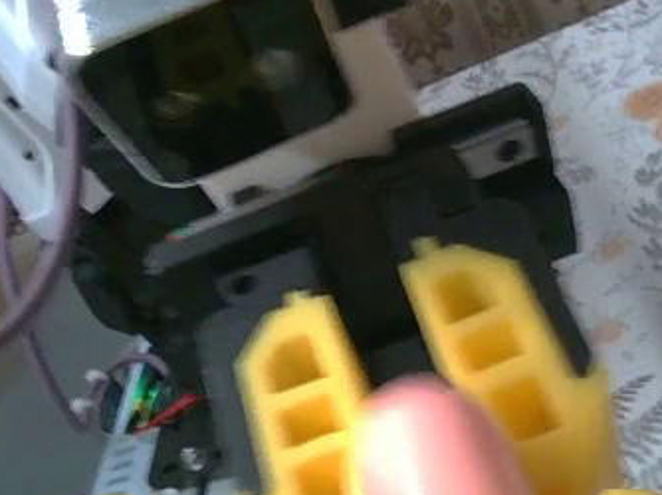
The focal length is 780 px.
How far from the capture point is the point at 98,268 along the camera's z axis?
1.388ft

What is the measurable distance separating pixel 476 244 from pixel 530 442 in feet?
0.127

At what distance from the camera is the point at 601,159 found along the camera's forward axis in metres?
0.484

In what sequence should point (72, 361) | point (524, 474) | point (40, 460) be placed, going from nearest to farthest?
1. point (524, 474)
2. point (40, 460)
3. point (72, 361)

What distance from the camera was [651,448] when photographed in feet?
1.093

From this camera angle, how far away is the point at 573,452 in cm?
12.3

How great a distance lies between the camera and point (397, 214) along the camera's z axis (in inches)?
6.17

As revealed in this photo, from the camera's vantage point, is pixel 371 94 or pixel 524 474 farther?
pixel 371 94

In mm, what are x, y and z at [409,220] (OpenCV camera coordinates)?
(16, -5, 155)

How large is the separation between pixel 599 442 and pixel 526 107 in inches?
3.09

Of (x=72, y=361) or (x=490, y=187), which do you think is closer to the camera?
(x=490, y=187)

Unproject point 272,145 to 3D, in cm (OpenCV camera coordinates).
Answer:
(-1.1, -1.9, 14.8)

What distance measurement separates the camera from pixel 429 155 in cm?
16.4

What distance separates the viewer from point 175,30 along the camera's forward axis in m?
0.120

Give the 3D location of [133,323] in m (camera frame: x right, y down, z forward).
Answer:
(-0.113, 0.044, 0.450)

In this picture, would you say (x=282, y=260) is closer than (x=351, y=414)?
No

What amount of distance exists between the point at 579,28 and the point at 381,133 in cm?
49.5

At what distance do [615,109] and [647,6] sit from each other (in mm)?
131

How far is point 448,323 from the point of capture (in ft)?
0.462

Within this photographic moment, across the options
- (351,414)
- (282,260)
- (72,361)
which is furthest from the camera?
(72,361)

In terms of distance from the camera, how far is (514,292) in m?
0.139

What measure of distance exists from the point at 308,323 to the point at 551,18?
2.062 ft

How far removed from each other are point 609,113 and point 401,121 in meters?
0.384
